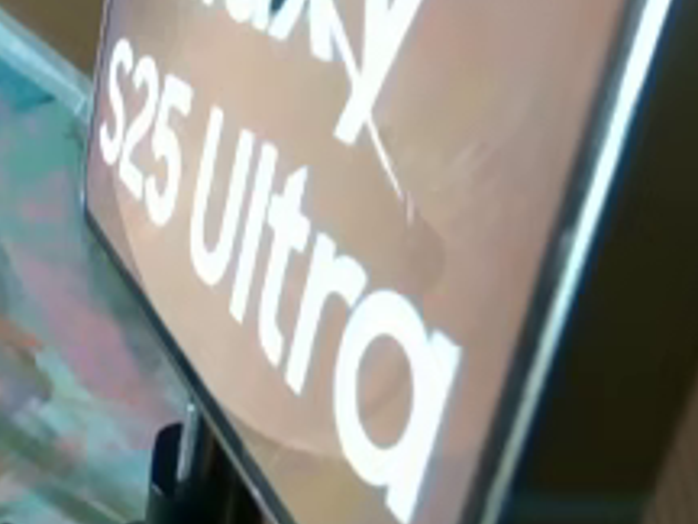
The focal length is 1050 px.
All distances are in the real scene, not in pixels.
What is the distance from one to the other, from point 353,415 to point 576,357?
16mm

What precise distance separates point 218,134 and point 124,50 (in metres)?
0.03

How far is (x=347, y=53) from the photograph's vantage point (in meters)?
0.06

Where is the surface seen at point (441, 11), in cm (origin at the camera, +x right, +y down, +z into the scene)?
(0.4, -1.2, 5.4)

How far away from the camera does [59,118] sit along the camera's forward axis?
938 millimetres

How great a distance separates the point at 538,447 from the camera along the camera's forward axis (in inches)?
1.85

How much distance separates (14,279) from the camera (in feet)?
3.45

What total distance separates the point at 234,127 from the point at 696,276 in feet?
0.13

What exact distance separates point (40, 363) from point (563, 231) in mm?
1135

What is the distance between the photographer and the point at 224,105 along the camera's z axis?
3.10 inches

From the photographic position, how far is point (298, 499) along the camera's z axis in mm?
63

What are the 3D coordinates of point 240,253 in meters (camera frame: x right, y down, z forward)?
(-0.008, -0.001, 0.074)

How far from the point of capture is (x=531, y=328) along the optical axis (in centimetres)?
4.6

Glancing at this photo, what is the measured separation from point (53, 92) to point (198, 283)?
891 mm

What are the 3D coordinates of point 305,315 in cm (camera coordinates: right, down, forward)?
(-0.3, 0.3, 6.5)

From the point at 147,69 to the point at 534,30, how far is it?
0.188 ft

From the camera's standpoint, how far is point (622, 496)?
4.8 centimetres

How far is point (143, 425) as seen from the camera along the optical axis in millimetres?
1171
